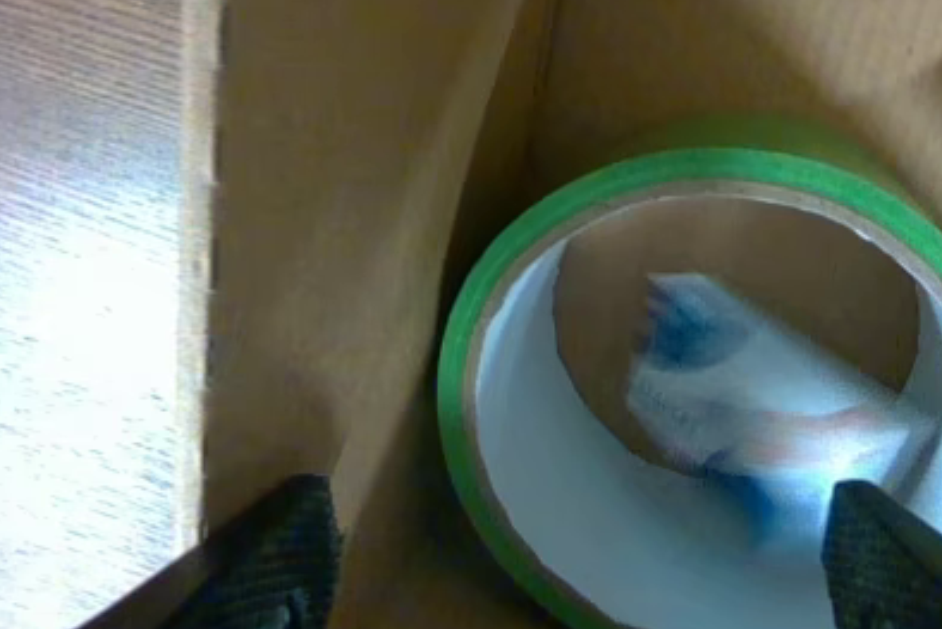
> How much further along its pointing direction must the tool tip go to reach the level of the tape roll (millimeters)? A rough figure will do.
35
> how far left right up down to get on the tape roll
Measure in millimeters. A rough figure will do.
3 to the right, 39 down
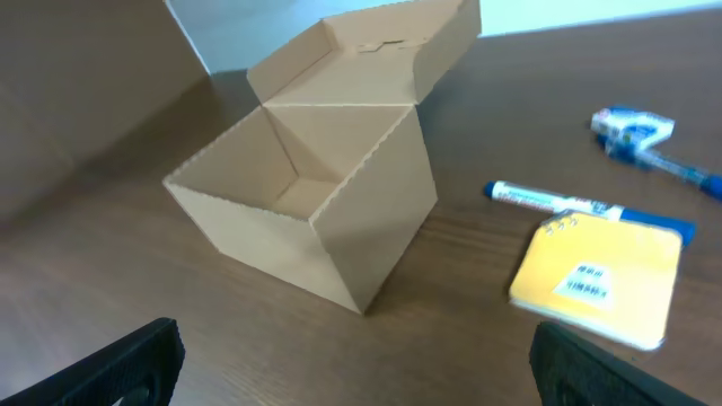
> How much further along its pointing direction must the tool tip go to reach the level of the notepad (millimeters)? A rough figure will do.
117
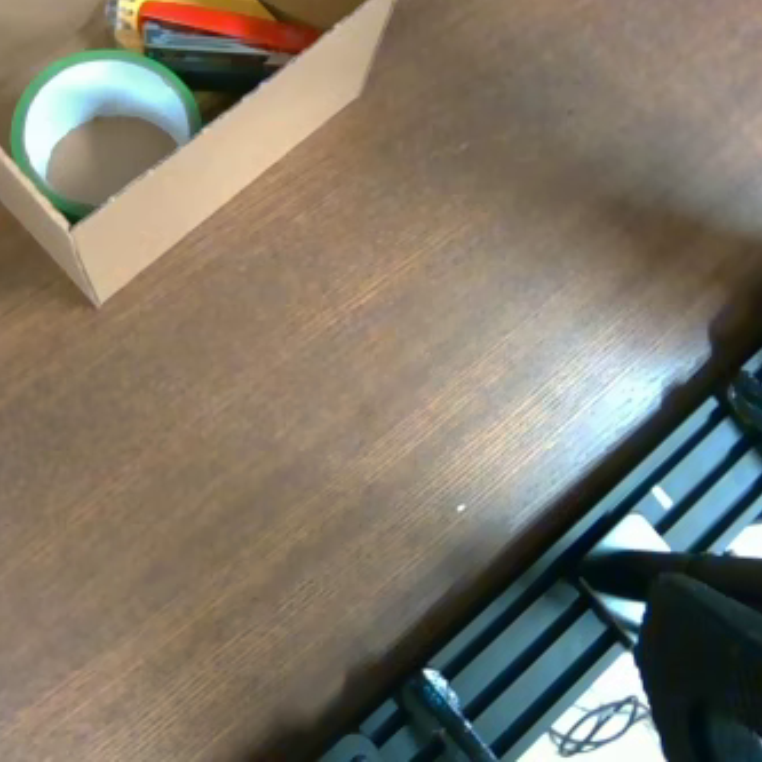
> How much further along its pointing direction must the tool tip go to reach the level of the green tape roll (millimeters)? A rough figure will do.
323
